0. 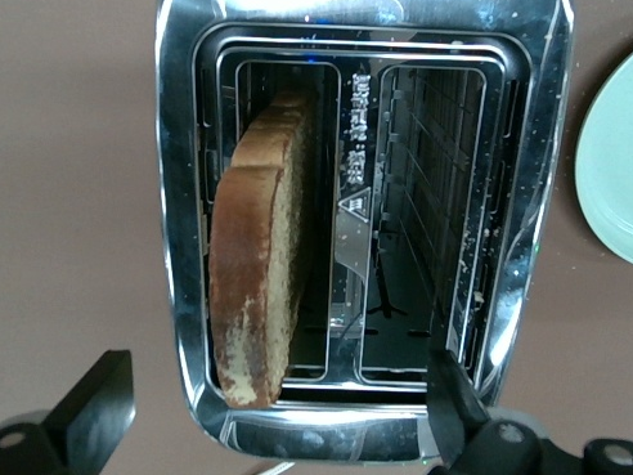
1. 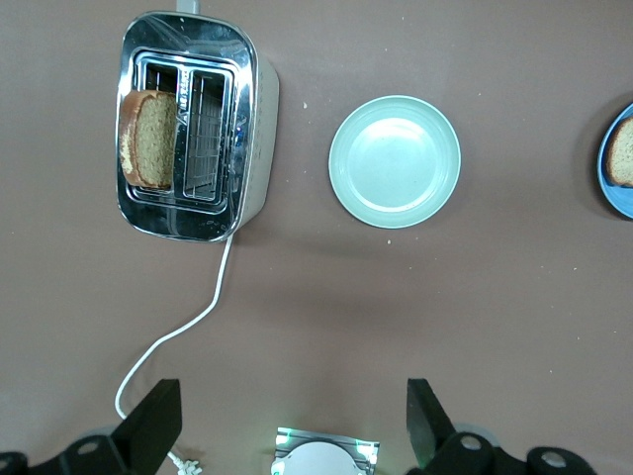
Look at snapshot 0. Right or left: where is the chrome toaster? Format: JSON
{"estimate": "right"}
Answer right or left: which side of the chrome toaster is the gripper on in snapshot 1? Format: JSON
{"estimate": "right"}
